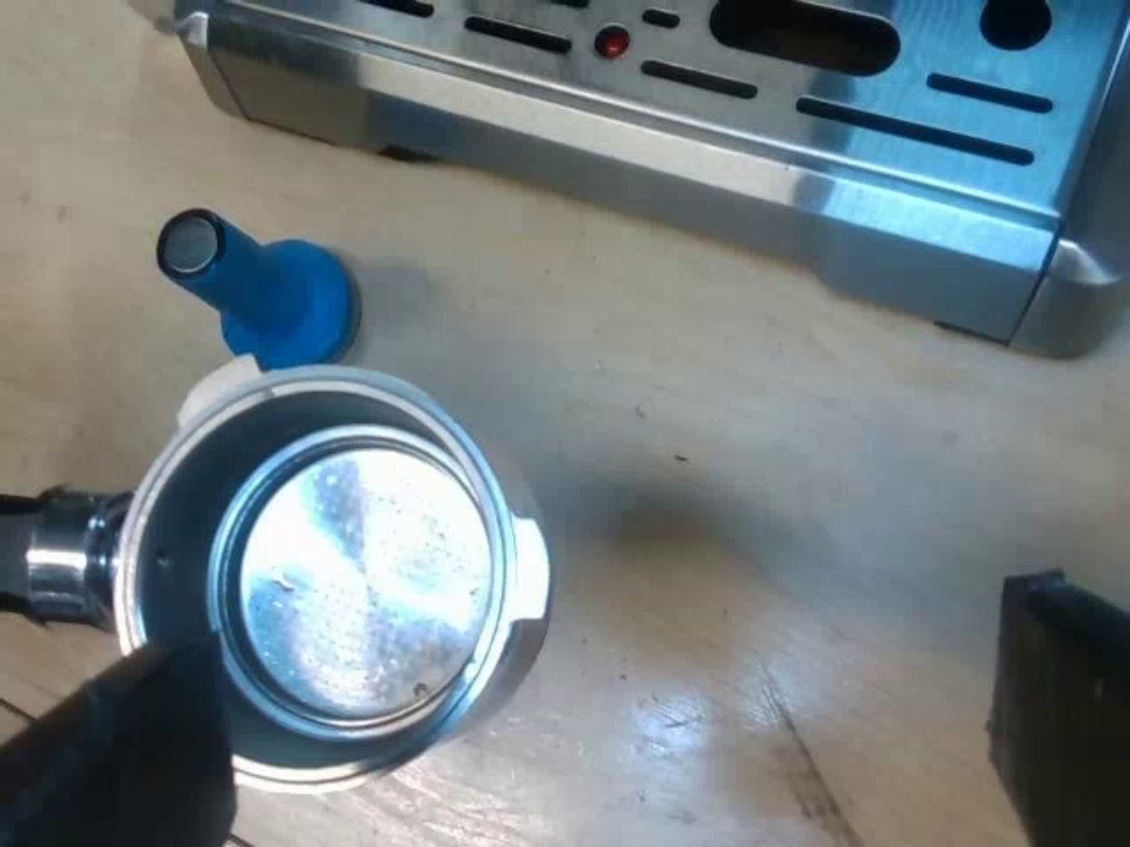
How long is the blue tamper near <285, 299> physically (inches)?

Best guess, 2.8 inches.

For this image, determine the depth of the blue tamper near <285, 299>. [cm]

It's 37.0 centimetres away.

